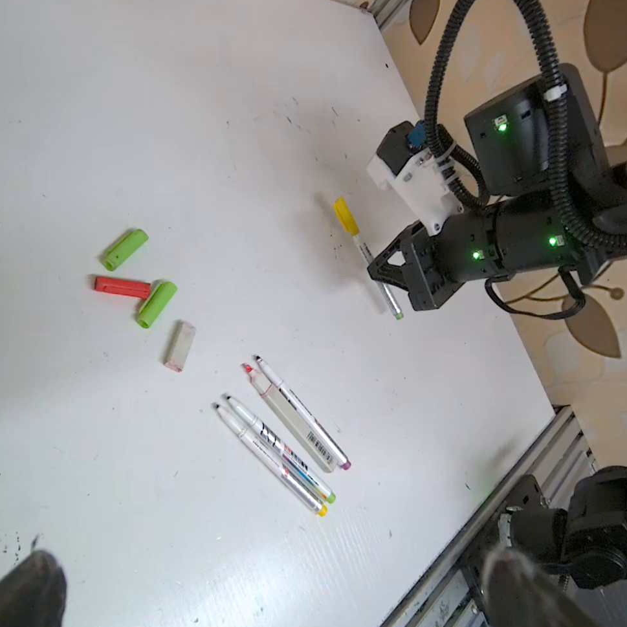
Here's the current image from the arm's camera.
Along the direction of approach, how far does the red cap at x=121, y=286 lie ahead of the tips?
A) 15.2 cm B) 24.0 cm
B

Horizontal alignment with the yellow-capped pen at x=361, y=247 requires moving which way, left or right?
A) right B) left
A

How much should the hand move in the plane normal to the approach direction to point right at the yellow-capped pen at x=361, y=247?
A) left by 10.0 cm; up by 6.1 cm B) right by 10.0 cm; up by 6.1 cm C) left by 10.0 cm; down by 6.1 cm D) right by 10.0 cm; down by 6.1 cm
D

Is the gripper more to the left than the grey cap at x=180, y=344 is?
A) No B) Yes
A

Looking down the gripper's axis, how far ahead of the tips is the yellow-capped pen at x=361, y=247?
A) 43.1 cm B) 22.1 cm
A

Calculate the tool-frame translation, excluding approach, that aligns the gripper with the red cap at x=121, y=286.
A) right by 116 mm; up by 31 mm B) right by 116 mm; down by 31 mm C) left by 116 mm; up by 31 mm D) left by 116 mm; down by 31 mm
D

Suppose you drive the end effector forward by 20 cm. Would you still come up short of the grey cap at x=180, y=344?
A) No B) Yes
B

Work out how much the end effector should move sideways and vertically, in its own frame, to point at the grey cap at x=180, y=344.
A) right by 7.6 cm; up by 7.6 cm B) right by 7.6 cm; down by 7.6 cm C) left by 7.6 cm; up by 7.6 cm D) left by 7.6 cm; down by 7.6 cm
D

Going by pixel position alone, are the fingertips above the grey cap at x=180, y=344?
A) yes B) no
B

